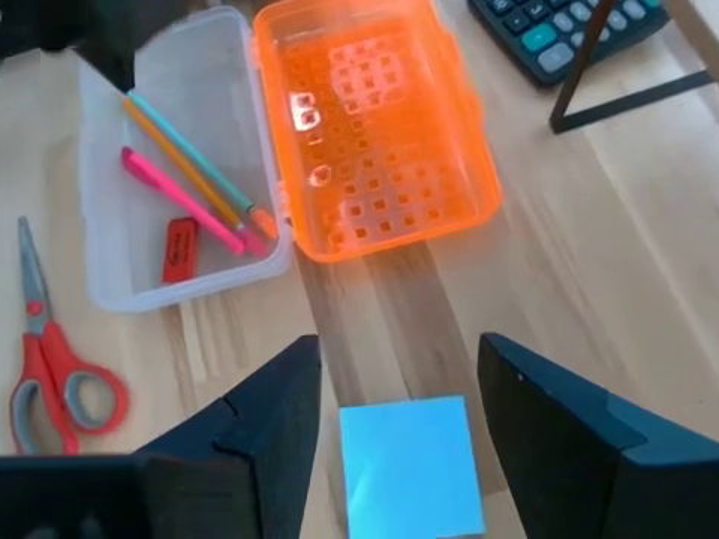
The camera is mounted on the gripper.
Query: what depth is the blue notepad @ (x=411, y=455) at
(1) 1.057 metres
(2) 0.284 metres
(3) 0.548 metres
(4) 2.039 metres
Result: 2
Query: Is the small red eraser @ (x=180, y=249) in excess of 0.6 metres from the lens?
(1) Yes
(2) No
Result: 2
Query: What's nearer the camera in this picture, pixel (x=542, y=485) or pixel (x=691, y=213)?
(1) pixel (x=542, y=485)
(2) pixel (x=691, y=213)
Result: 1
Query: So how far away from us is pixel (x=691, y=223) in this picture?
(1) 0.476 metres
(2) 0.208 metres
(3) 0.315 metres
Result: 3
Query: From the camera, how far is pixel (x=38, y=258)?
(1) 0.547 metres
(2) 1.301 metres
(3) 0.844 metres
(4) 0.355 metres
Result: 4
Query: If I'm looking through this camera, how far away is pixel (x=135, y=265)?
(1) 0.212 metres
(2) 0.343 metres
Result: 2
